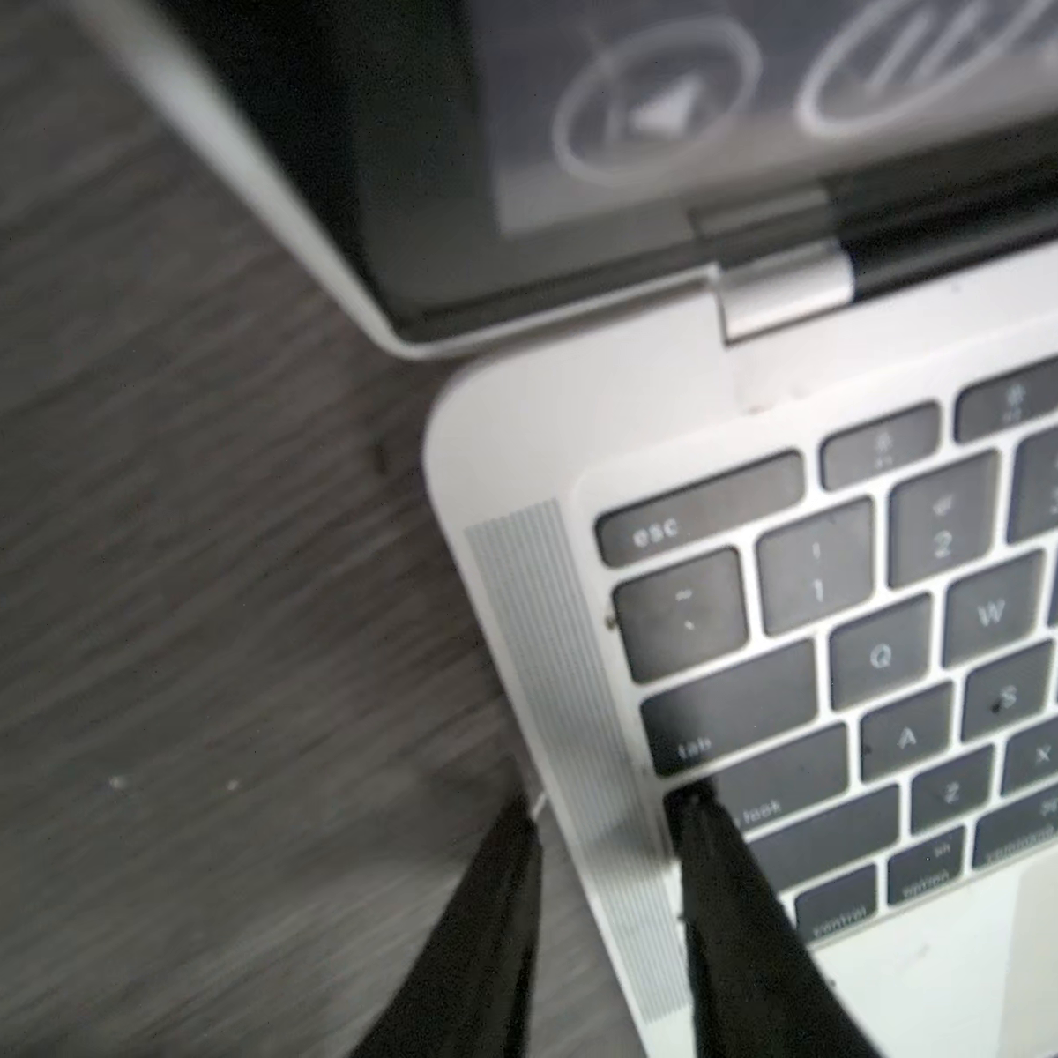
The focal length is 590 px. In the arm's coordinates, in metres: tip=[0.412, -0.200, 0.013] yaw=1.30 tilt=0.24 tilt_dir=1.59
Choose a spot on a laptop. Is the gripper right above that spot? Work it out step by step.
Laptop: pixel (928, 465)
Going straight down, the gripper lands at: (601, 843)
Gap right in the image ≈ 0.041 m
Gap up in the image ≈ 0.059 m
Image right, in the arm's axes = (cos(yaw), sin(yaw)) = (cos(1.30), sin(1.30)) = (0.267, 0.964)
Image up, in the arm's axes = (-sin(yaw), cos(yaw)) = (-0.964, 0.267)
Move = gap right · image right + gap up · image up = 0.041 · (0.267, 0.964) + 0.059 · (-0.964, 0.267) = (-0.046, 0.055) m
Goal = tip + move = (0.412, -0.200) + (-0.046, 0.055) = (0.366, -0.145) m
Distance to move = √((-0.046)² + 0.055²) = 0.072 m
Lined up (within 0.02 m)? 0.072 ≥ 0.02, so no
